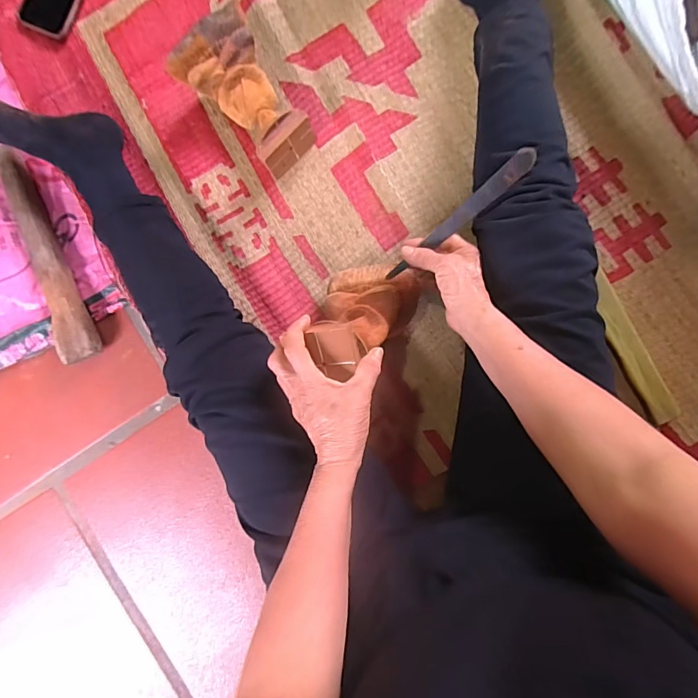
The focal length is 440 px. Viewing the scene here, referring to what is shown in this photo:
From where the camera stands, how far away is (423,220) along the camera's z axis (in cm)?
59.0

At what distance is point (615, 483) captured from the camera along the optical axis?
31.6 centimetres

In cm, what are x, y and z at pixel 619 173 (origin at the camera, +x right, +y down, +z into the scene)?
(34.9, -22.7, 56.4)

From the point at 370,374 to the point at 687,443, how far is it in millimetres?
451

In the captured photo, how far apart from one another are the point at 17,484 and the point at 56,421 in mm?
122

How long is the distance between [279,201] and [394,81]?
22.4 cm

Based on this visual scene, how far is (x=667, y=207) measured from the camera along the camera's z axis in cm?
55.6

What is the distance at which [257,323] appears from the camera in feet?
2.033

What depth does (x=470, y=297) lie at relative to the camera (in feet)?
1.468

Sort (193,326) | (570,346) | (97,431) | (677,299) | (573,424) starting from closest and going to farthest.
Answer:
(573,424) < (570,346) < (193,326) < (677,299) < (97,431)

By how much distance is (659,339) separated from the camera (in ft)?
1.868

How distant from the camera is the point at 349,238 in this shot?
605 mm

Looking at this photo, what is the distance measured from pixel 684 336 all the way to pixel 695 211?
0.513 ft

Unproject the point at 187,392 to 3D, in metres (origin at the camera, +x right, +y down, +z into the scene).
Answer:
(-0.178, 0.048, 0.478)

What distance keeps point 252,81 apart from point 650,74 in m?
0.503

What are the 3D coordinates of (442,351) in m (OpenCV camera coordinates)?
(0.127, 0.004, 0.597)

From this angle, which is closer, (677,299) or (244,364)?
(244,364)

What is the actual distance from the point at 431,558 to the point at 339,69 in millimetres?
603

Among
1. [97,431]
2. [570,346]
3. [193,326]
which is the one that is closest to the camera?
[570,346]

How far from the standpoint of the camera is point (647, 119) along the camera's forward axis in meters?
0.541

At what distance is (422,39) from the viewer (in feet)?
1.895

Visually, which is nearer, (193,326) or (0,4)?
(193,326)

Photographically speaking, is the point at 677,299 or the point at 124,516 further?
the point at 124,516
